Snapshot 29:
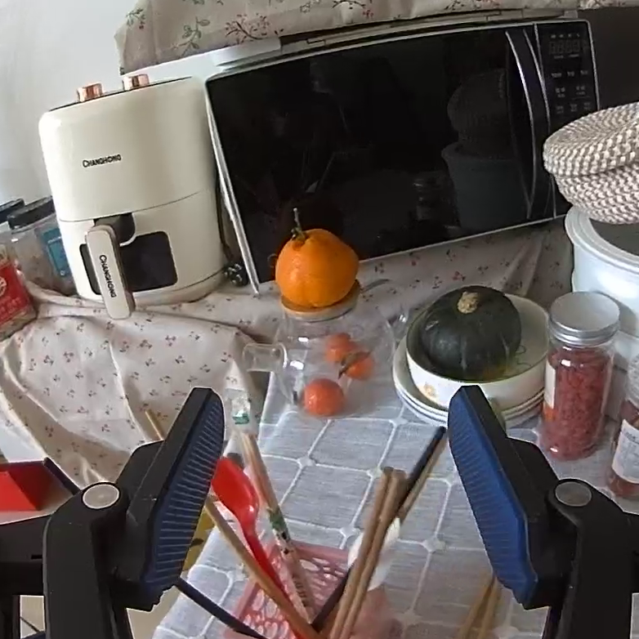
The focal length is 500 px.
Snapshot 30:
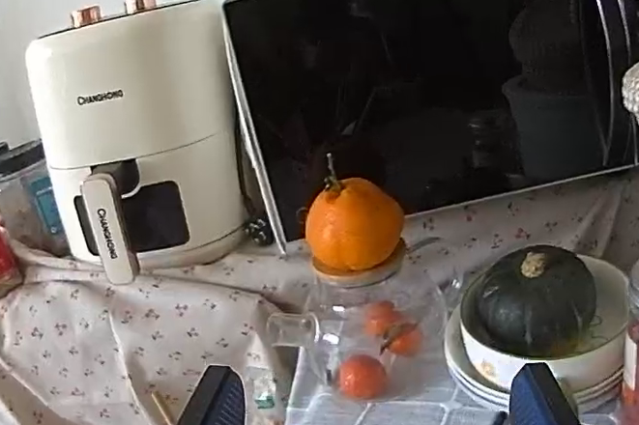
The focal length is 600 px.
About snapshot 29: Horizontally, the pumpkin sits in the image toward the right.
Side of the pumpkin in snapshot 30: right.
